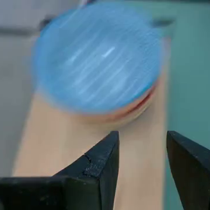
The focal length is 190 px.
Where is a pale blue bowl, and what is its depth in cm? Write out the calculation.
Position in the image: (98, 55)
Edge pixels: (33, 58), (161, 58)
Size in pixels = 161 - 33 = 128 px
Real size ≈ 11.6 cm
Distance = focal length · real size / size in pixels = 190 · 11.6 / 128 = 17.2 cm
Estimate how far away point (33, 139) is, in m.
0.264
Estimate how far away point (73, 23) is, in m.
0.176
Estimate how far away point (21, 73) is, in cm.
139.0
